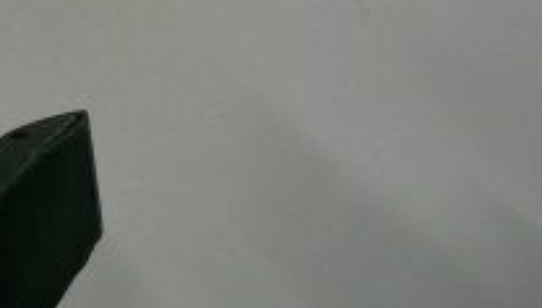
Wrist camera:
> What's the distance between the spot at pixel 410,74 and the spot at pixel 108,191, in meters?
About 0.086 meters apart.
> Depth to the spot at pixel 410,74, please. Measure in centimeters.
Approximately 15.2 centimeters.
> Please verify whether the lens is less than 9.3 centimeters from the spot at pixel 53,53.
No.
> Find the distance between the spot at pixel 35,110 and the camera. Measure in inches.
I'd say 6.7 inches.
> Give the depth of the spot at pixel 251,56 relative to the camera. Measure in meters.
Approximately 0.165 meters.
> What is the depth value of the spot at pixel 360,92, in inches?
About 6.0 inches from the camera.
